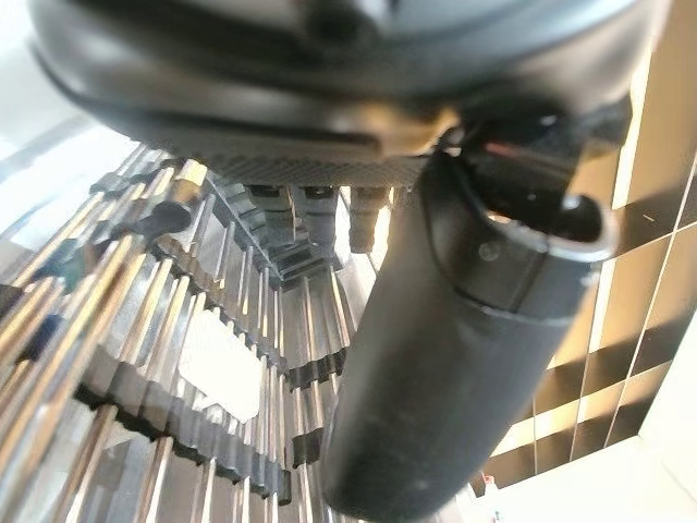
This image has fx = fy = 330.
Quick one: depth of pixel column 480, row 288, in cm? Pixel column 480, row 288 lies at roughly 5.0 cm from the camera.
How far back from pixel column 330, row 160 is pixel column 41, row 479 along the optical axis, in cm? Subtracting the depth of pixel column 330, row 160 from that of pixel column 41, row 479 gives 3.6 cm.
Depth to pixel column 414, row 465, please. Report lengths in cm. Pixel column 414, row 465 lies at roughly 6.8 cm from the camera.
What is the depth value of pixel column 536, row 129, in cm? Measured from the camera, pixel column 536, row 129 is 4.9 cm away.
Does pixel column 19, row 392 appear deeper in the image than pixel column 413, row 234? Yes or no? yes
